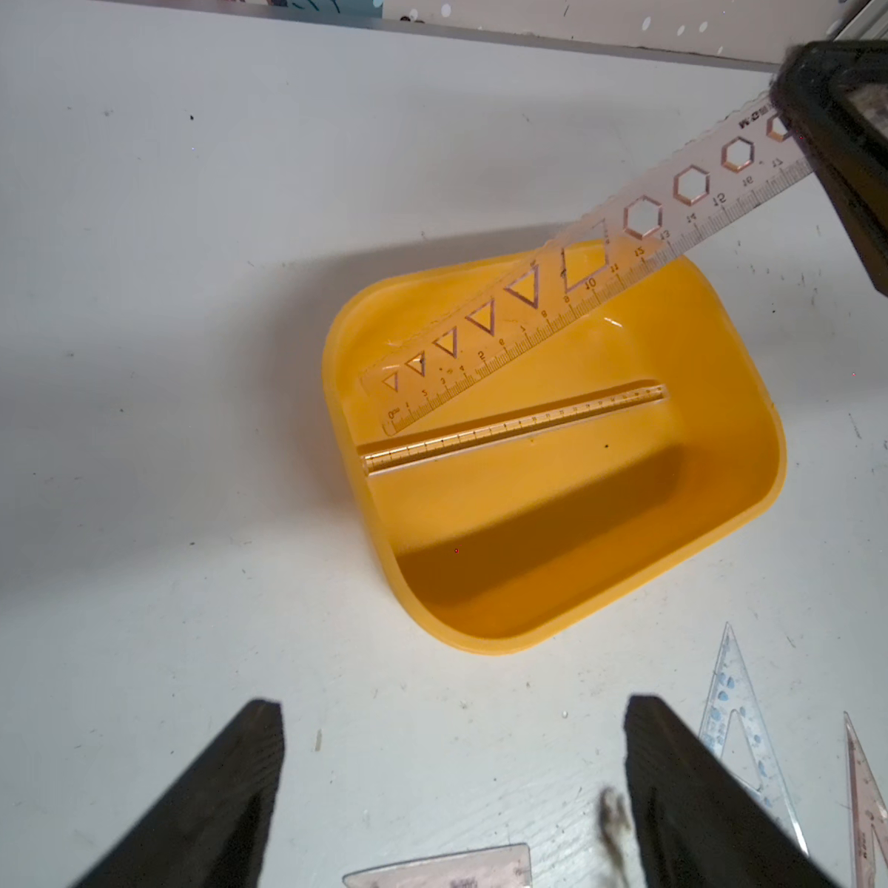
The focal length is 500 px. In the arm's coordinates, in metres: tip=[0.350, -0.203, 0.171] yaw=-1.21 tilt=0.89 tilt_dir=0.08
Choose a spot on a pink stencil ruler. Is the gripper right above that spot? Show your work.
Pink stencil ruler: pixel (562, 300)
Spot straight below the gripper: (347, 673)
Offset right in the image ~ 0.058 m
Offset up in the image ~ 0.130 m
Image right, in the arm's axes = (cos(yaw), sin(yaw)) = (cos(-1.21), sin(-1.21)) = (0.353, -0.936)
Image up, in the arm's axes = (-sin(yaw), cos(yaw)) = (0.936, 0.353)
Move = offset right * image right + offset up * image up = 0.058 * (0.353, -0.936) + 0.130 * (0.936, 0.353) = (0.142, -0.008) m
Goal = tip + move = (0.350, -0.203) + (0.142, -0.008) = (0.492, -0.211) m
Length of the move = sqrt(0.142**2 + (-0.008)**2) = 0.142 m
Lined up (within 0.02 m)? 0.142 >= 0.02, so no
